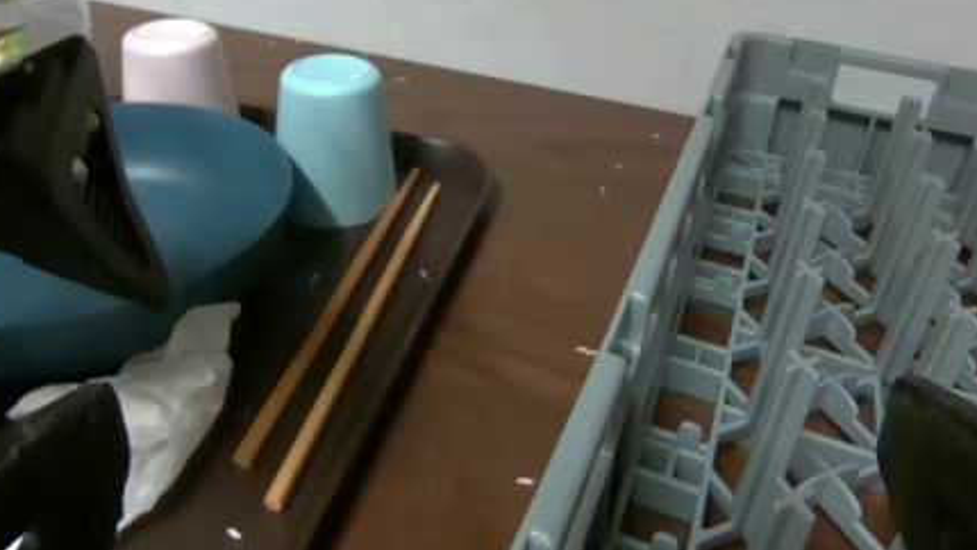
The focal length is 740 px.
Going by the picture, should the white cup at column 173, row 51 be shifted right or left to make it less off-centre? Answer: right
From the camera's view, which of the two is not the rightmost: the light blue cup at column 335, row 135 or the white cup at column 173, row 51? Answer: the white cup
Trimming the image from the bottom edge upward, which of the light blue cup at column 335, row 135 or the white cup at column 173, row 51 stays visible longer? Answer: the white cup
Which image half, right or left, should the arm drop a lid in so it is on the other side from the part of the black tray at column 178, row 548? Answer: right
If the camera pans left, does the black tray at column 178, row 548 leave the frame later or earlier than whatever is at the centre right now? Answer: later
